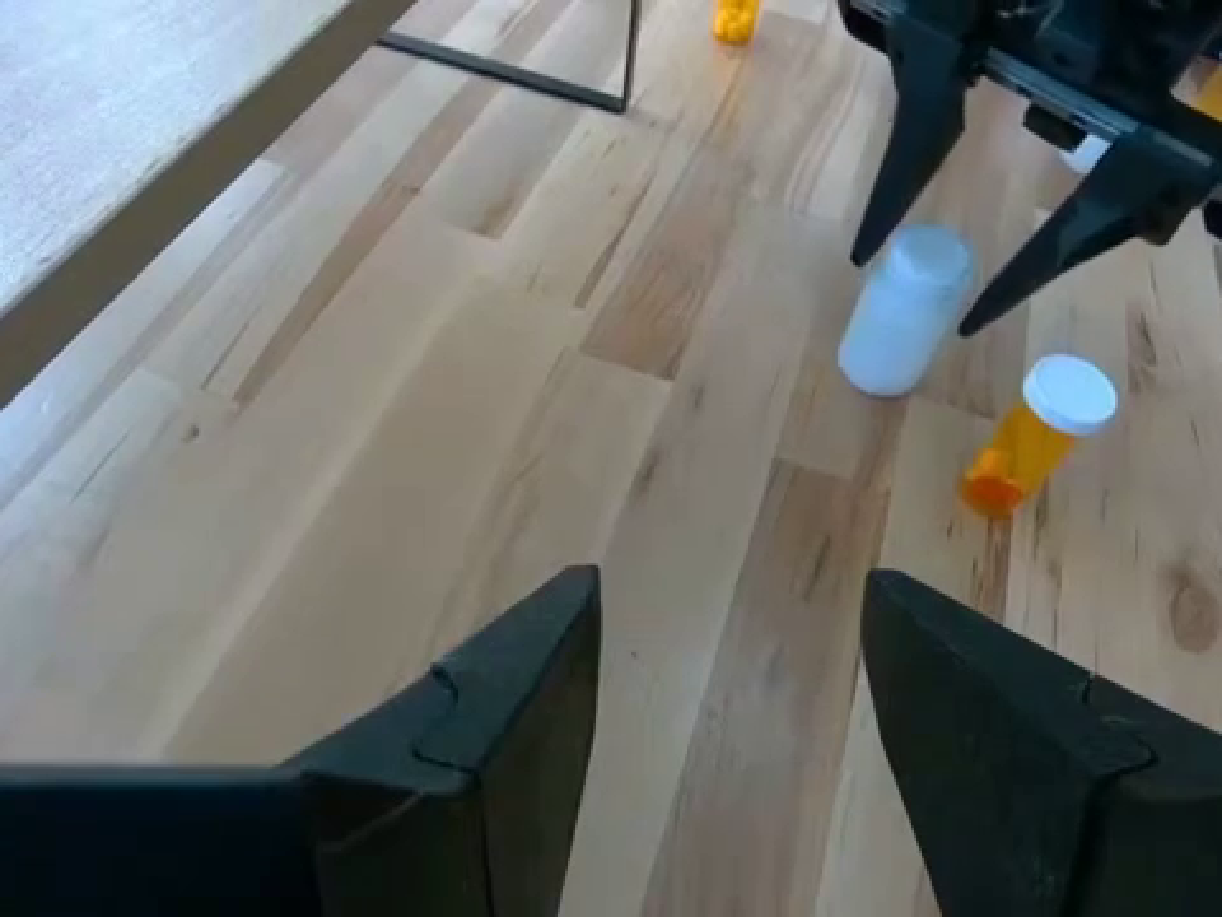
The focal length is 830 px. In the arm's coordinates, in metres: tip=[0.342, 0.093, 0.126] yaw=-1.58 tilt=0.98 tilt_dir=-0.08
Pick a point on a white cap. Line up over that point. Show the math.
White cap: pixel (1070, 396)
Going straight down, the gripper lands at: (656, 840)
Offset right in the image ≈ 0.119 m
Offset up in the image ≈ 0.115 m
Image right, in the arm's axes = (cos(yaw), sin(yaw)) = (cos(-1.58), sin(-1.58)) = (-0.009, -1.000)
Image up, in the arm's axes = (-sin(yaw), cos(yaw)) = (1.000, -0.009)
Move = offset right × image right + offset up × image up = 0.119 × (-0.009, -1.000) + 0.115 × (1.000, -0.009) = (0.114, -0.120) m
Target = tip + move = (0.342, 0.093) + (0.114, -0.120) = (0.456, -0.027) m
Length of the move = √(0.114² + (-0.120)²) = 0.166 m
Already lined up (within 0.02 m)? 0.166 ≥ 0.02, so no
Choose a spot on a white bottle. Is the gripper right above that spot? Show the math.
White bottle: pixel (917, 284)
Going straight down, the gripper lands at: (656, 840)
Offset right in the image ≈ 0.080 m
Offset up in the image ≈ 0.165 m
Image right, in the arm's axes = (cos(yaw), sin(yaw)) = (cos(-1.58), sin(-1.58)) = (-0.009, -1.000)
Image up, in the arm's axes = (-sin(yaw), cos(yaw)) = (1.000, -0.009)
Move = offset right × image right + offset up × image up = 0.080 × (-0.009, -1.000) + 0.165 × (1.000, -0.009) = (0.164, -0.081) m
Target = tip + move = (0.342, 0.093) + (0.164, -0.081) = (0.506, 0.012) m
Length of the move = √(0.164² + (-0.081)²) = 0.183 m
Lined up (within 0.02 m)? 0.183 ≥ 0.02, so no
